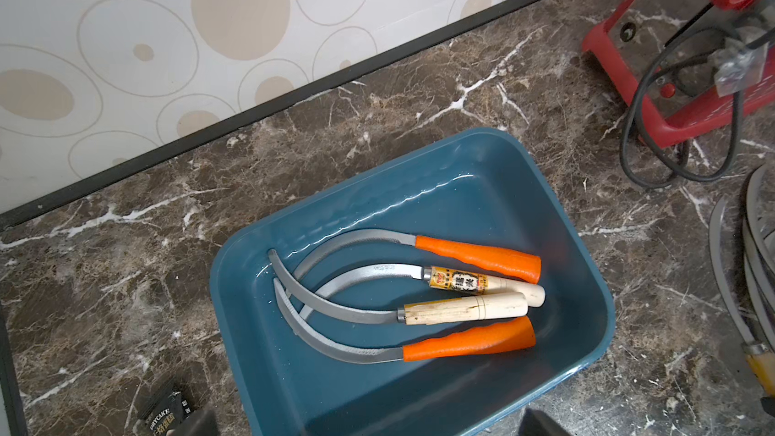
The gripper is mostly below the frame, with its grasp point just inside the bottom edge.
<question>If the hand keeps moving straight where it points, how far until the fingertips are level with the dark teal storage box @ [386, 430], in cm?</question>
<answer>14 cm more.</answer>
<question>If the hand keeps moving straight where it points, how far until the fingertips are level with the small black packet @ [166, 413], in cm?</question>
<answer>15 cm more.</answer>
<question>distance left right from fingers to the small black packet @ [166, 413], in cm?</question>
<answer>Approximately 21 cm to the left.</answer>
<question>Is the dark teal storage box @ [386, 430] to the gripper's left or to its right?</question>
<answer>Should be right.</answer>
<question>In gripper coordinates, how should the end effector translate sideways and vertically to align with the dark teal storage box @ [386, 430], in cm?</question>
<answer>It's 2 cm to the right and 21 cm down in the gripper's frame.</answer>
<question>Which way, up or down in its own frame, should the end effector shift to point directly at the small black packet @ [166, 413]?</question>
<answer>For pointing at the small black packet @ [166, 413], the required vertical shift in the gripper frame is down.</answer>
